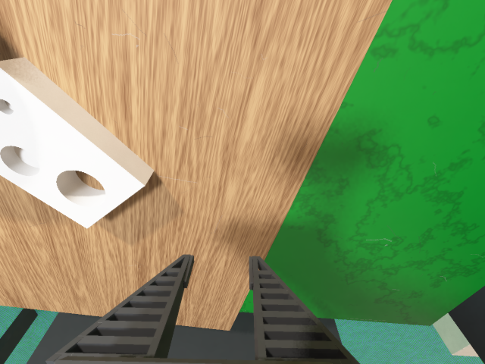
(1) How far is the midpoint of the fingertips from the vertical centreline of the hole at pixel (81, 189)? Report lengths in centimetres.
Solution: 10.6
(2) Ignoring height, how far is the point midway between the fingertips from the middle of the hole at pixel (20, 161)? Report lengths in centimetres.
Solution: 14.1
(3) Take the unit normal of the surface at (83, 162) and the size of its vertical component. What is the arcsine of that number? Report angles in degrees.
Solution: 90
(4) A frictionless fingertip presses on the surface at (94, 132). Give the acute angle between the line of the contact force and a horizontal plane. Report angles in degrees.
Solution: 0
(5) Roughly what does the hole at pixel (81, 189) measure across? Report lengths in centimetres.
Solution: 3.4
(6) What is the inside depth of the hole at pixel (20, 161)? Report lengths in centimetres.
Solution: 1.1
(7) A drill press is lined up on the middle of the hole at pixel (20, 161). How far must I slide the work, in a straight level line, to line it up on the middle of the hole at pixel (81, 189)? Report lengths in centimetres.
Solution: 3.9
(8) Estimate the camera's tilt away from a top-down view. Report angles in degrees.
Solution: 35
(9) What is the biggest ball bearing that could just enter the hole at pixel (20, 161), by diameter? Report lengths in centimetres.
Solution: 2.3
